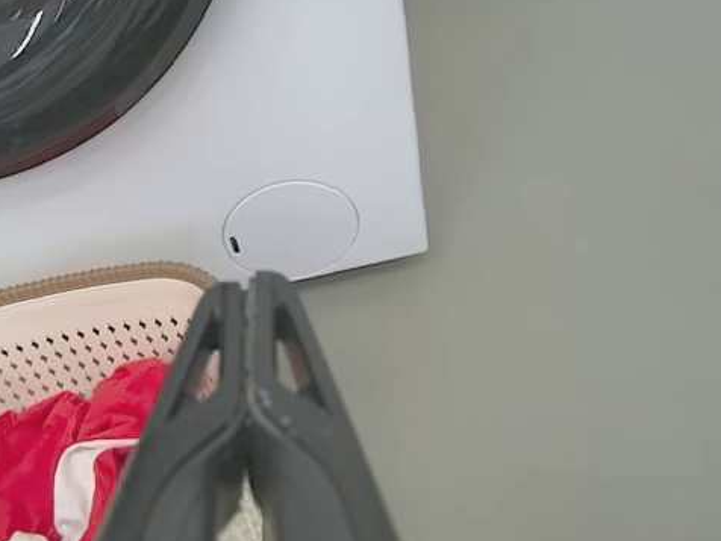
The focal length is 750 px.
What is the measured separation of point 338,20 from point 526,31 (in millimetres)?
394

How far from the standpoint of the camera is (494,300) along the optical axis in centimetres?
64.6

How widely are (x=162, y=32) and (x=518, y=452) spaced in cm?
38.1

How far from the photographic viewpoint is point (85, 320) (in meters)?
0.568

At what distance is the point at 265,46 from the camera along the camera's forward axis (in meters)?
0.513

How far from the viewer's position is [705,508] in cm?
51.7

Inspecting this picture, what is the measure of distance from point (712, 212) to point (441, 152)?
0.771 feet

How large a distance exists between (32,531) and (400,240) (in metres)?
0.383

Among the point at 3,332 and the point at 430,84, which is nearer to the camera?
the point at 3,332

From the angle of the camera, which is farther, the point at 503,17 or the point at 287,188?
the point at 503,17

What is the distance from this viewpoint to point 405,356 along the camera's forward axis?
62.5 centimetres

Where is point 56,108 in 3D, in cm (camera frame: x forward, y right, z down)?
(48.8, -20.8, -11.2)

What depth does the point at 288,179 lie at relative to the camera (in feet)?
1.991

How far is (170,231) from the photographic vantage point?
24.59 inches

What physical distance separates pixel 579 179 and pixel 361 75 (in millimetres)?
261

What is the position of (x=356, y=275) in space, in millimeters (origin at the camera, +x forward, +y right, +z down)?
(690, -5, 4)

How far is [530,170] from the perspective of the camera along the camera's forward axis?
2.377 ft

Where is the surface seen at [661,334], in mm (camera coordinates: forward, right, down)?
(604, 221, 47)

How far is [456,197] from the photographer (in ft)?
2.355

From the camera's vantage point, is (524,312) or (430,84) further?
(430,84)

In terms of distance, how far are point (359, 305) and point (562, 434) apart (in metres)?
0.193
